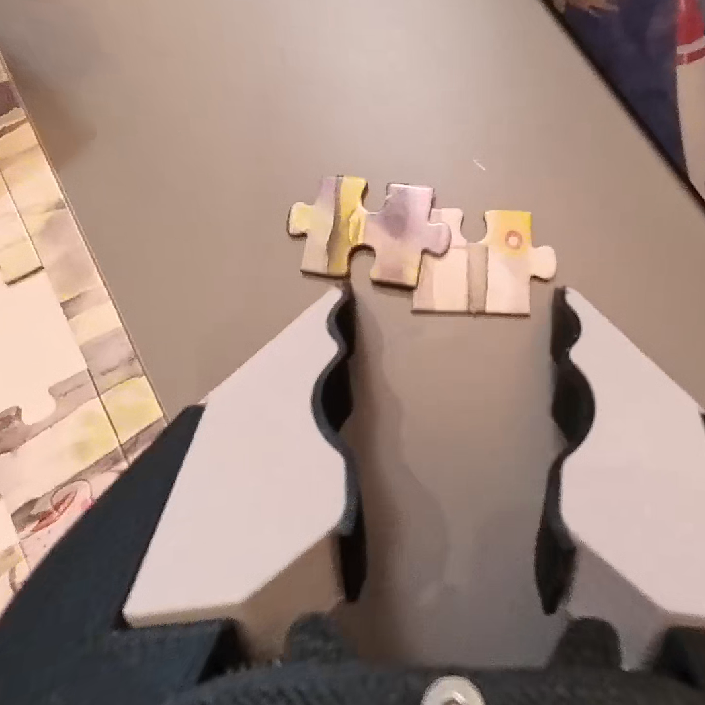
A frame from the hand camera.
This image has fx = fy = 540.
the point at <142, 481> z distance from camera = 8.6 cm
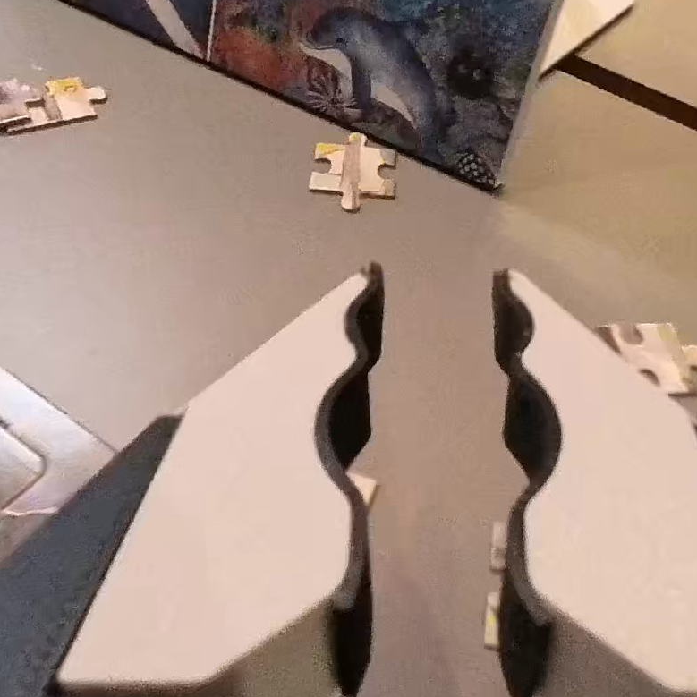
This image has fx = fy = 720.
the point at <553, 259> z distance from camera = 27.0 cm
